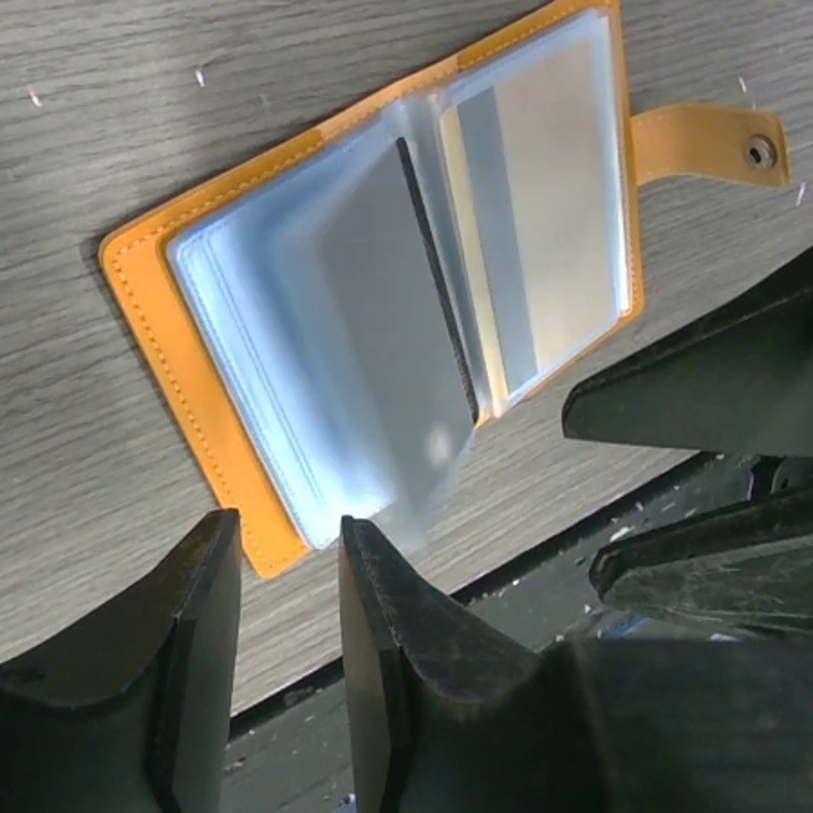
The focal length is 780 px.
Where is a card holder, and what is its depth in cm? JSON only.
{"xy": [371, 284], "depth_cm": 19.4}
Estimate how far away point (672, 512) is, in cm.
32.9
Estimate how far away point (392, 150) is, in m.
0.18
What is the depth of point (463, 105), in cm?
18.8
